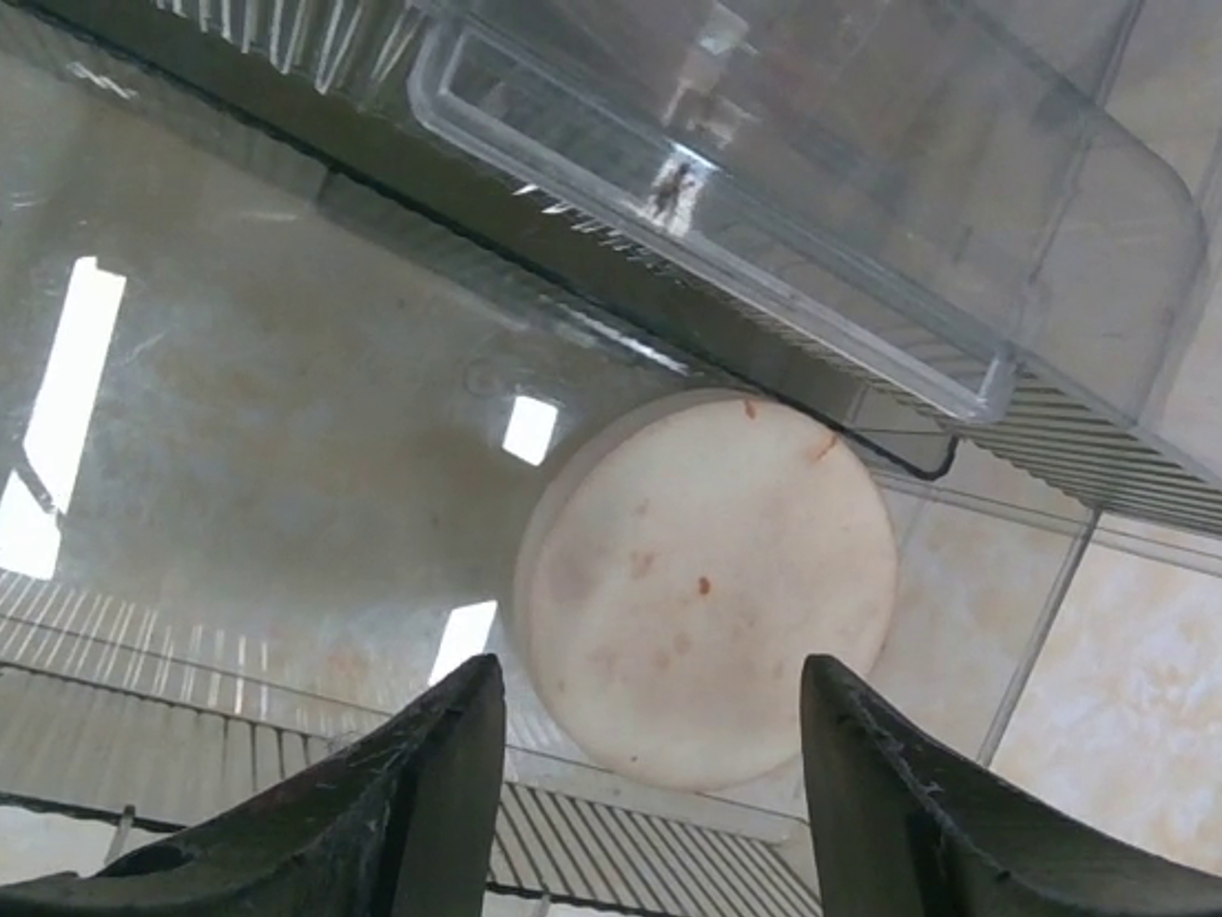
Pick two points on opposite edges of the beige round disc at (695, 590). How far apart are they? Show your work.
Actual size ≈ 8.3 cm
Endpoints: (571, 734), (831, 434)
Apparent size = sqrt((831 - 571)^2 + (734 - 434)^2) = 397 px
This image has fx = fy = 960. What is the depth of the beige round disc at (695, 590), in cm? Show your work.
Depth = focal length * actual size / apparent size = 960 * 8.3 / 397 = 20.1 cm
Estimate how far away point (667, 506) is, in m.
0.194
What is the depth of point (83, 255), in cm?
20.4
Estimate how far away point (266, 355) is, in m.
0.223
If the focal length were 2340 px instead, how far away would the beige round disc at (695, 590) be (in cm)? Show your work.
Depth = focal length * actual size / apparent size = 2340 * 8.3 / 397 = 48.9 cm
